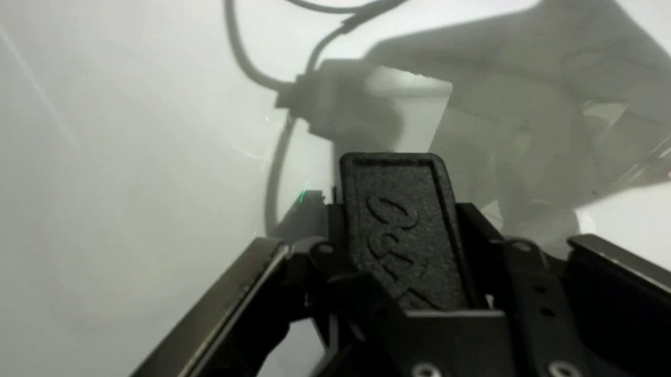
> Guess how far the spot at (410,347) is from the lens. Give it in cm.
It's roughly 7.5 centimeters from the lens.
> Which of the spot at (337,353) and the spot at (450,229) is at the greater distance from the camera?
The spot at (450,229) is farther.
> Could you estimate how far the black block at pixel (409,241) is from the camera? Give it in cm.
14.9 centimeters from the camera.
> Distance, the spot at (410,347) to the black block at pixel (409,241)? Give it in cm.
Approximately 7.7 centimeters.
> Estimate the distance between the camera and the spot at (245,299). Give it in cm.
Roughly 9.7 centimeters.
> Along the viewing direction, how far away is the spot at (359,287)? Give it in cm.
Somewhere near 9.6 centimeters.
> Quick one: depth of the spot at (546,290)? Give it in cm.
Maybe 9.6 centimeters.
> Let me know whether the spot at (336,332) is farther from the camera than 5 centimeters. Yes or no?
yes
